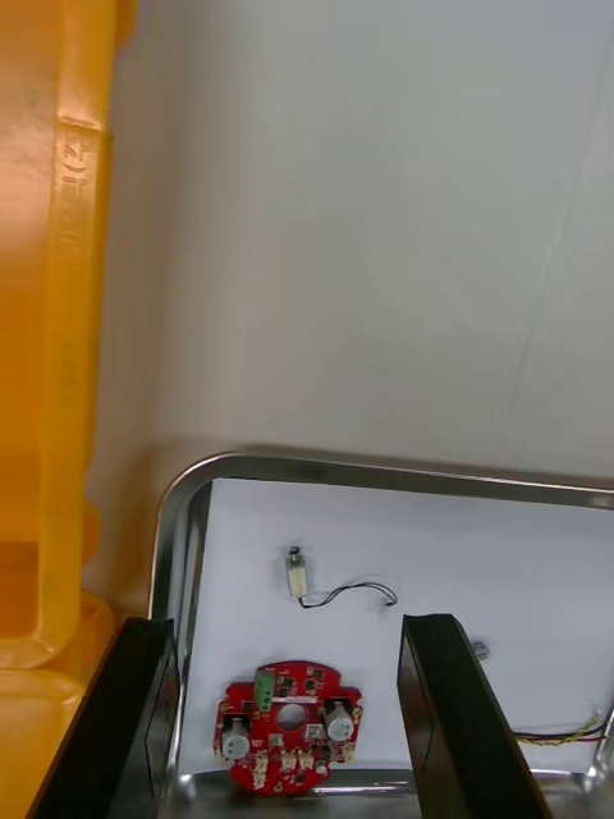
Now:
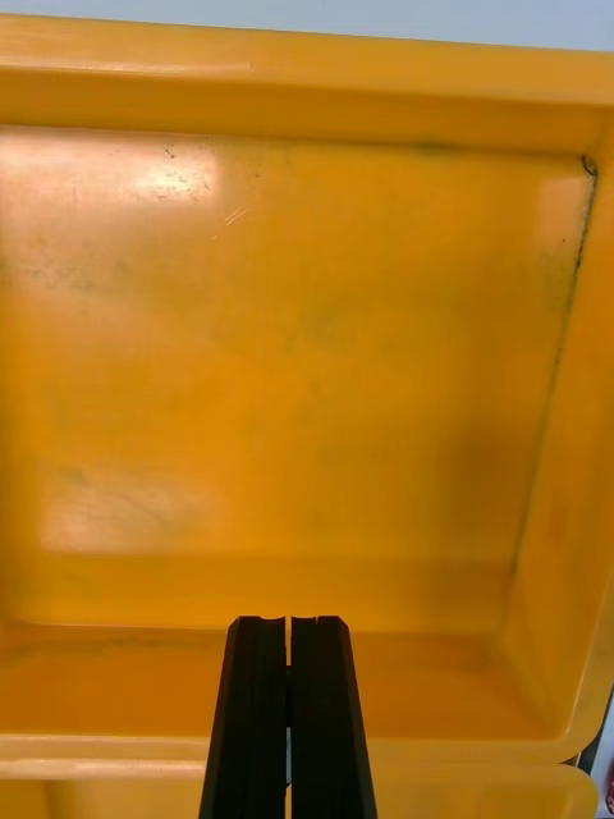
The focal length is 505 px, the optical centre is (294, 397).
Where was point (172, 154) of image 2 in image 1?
out of view
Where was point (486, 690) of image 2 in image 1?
out of view
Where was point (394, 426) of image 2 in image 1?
out of view
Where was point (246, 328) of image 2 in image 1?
out of view
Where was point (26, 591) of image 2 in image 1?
out of view
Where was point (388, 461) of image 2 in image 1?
out of view
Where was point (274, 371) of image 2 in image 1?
out of view
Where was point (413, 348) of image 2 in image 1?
out of view
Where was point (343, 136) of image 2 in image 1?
out of view
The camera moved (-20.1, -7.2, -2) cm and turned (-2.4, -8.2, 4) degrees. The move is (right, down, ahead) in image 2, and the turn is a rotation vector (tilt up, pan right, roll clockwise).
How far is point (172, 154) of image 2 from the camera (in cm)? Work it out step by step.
In image 1: out of view, so can't triangulate
Depth by eye ≈ 22.5 cm
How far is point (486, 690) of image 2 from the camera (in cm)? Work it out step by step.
In image 1: out of view, so can't triangulate
Depth by eye ≈ 27.2 cm
